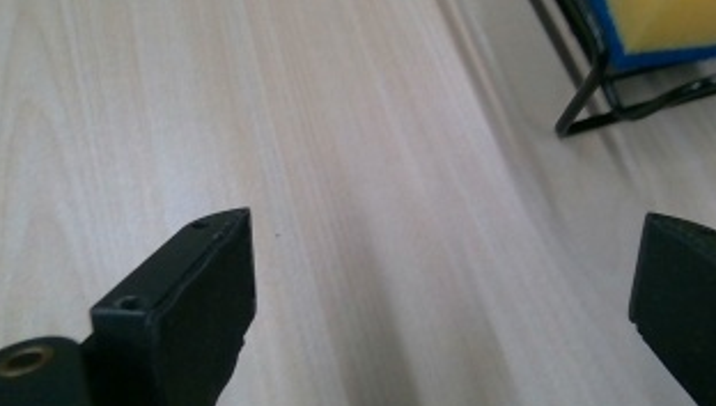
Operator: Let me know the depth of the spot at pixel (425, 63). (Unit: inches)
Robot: 7.1 inches
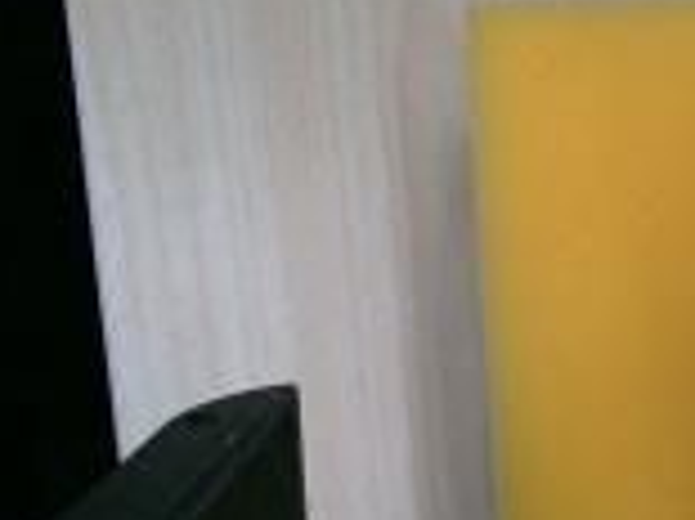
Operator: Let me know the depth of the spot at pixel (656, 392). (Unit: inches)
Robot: 5.2 inches
